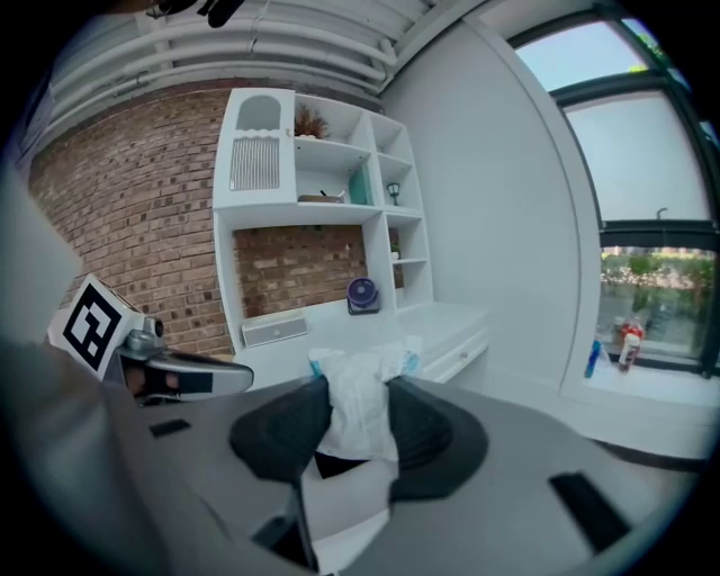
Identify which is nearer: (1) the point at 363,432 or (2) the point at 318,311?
(1) the point at 363,432

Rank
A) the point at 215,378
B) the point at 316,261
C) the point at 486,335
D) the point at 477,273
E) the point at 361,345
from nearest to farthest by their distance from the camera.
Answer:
the point at 215,378 → the point at 361,345 → the point at 486,335 → the point at 477,273 → the point at 316,261

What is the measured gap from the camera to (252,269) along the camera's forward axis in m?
0.755

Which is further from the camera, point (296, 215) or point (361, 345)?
point (296, 215)

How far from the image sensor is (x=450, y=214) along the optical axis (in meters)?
0.798

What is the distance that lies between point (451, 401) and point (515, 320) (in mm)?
888

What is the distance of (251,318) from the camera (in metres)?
0.679

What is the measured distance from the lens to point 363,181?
759 millimetres

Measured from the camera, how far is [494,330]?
71.3 centimetres

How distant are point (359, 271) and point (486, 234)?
72.8 centimetres

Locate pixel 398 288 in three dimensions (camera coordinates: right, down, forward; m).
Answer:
(0.241, -0.006, 1.091)

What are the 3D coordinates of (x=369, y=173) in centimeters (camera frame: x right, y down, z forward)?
(3.9, -58.5, 76.0)

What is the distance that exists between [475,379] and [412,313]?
50.1cm

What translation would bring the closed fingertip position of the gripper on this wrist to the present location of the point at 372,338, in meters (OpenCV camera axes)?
(0.044, 0.108, 0.444)

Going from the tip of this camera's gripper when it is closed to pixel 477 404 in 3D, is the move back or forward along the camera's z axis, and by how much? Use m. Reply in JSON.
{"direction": "back", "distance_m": 0.050}

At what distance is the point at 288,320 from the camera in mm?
617

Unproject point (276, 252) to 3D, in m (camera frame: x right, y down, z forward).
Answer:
(-0.441, -0.190, 0.809)

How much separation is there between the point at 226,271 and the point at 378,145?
1.189 m

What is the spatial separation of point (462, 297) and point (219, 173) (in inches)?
47.05

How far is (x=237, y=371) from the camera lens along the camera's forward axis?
13.5cm

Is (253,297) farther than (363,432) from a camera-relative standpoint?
Yes

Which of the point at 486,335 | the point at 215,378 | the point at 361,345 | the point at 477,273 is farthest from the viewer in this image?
the point at 477,273

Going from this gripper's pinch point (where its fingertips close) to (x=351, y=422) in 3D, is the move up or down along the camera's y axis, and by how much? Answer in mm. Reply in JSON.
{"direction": "down", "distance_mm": 34}

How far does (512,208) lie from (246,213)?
1.100 metres

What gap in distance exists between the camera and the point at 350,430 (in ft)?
0.307

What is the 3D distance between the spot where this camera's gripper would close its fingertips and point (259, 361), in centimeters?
47.2

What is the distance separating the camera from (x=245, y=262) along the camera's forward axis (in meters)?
0.736
